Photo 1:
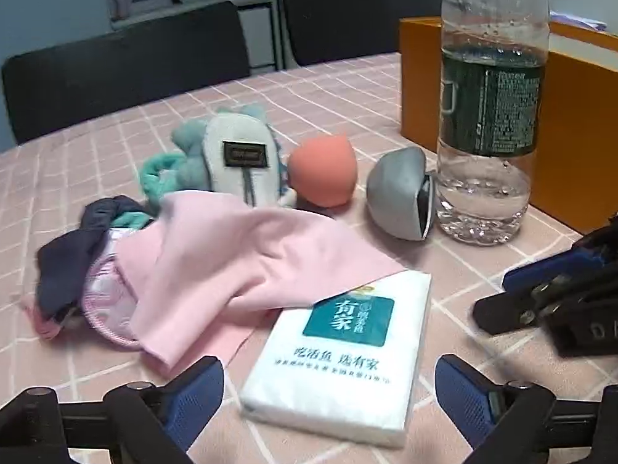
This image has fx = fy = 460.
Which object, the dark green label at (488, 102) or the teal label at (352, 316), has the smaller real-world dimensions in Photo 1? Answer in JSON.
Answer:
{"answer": "teal label"}
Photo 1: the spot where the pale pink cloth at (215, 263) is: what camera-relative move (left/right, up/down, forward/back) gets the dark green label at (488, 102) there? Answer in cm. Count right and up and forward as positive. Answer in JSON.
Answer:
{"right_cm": -14.5, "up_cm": -8.6, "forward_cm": 0.8}
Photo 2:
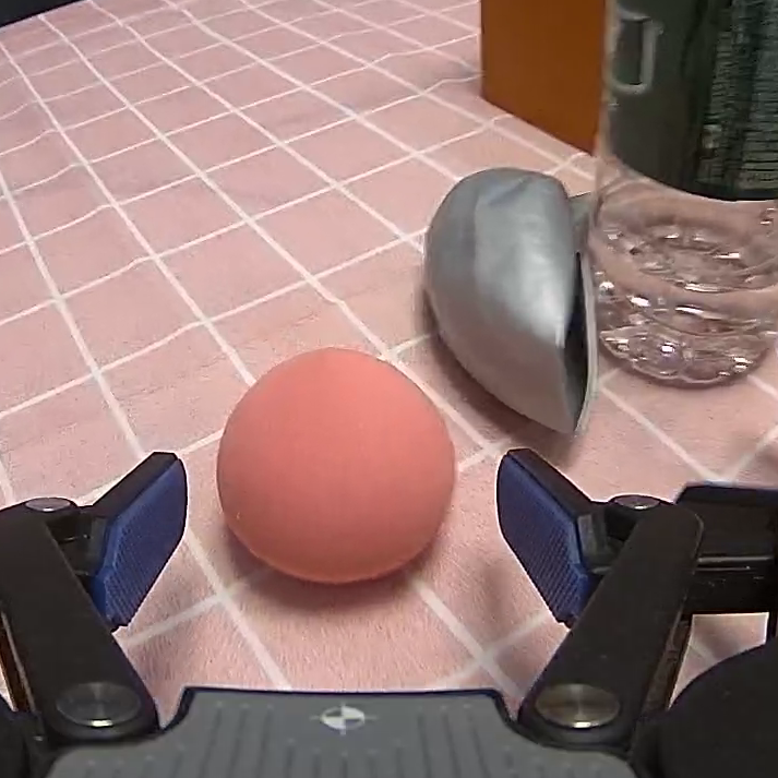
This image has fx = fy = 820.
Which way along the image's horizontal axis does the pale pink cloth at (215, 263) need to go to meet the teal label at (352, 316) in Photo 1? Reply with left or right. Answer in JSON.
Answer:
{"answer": "right"}
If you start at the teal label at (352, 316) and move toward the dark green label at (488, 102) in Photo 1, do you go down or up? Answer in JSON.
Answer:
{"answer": "up"}
